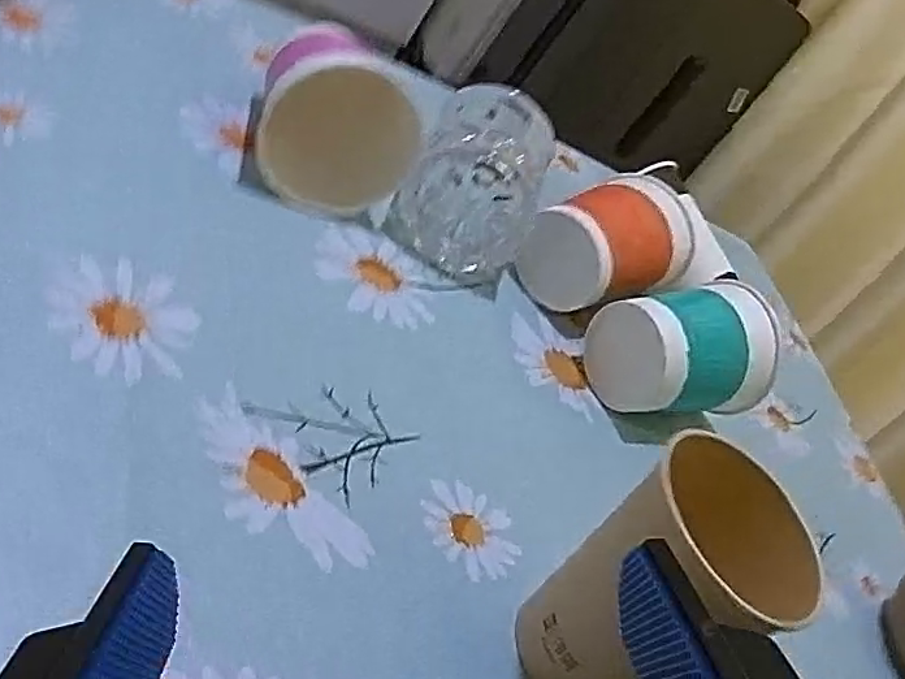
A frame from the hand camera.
Which way, right or left, should the robot turn its wrist to bring the teal-sleeved cup at [698, 347] to the middle of the picture?
Answer:
Right.
Stretching a string straight from the camera to each, which of the teal-sleeved cup at [698, 347] or the brown paper cup at [735, 530] needs less string?
Answer:
The brown paper cup.
If you stood in front of the camera, facing it, which way, right or left, would you turn your head to look straight at the brown paper cup at [735, 530]?
Answer:
Left.
Would a depth camera at this viewpoint give the brown paper cup at [735, 530] a greater depth reading than the teal-sleeved cup at [698, 347]?
Answer:
No.
Plotting raw top-origin pixel (x, y) centers on a standard y-up chart, which point sits nearer the chart's top, the teal-sleeved cup at [698, 347] or the brown paper cup at [735, 530]?
Answer:
The brown paper cup.
